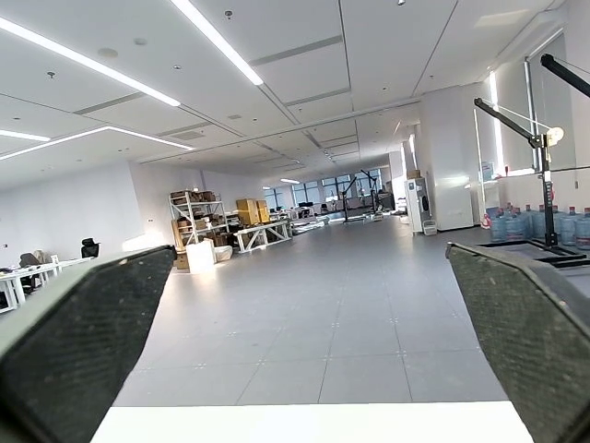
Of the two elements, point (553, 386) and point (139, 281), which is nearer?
point (553, 386)

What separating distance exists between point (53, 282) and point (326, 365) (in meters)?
2.008

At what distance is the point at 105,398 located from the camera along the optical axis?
0.064m

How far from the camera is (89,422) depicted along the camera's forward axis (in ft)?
0.197

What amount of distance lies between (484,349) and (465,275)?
0.069 ft

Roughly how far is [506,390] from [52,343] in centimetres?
10.3

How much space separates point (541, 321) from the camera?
0.189ft

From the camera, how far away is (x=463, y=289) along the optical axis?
87 millimetres

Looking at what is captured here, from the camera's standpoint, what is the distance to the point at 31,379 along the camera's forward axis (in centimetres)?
5.1

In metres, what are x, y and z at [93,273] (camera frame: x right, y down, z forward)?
(-0.049, 0.009, 0.064)

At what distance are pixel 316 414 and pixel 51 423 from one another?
474 mm

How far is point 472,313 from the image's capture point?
0.273 feet

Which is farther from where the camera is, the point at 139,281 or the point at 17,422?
the point at 139,281

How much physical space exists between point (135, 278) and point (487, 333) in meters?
0.096

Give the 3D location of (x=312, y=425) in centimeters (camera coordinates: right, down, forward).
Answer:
(0.8, 29.2, 43.2)

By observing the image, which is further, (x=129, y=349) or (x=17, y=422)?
(x=129, y=349)

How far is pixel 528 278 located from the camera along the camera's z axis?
2.38 inches

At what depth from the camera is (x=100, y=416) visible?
2.49 inches

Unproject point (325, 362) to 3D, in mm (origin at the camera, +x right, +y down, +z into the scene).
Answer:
(129, 863, 1902)

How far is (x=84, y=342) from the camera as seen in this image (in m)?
0.060

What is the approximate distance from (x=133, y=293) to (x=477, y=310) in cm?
9.5
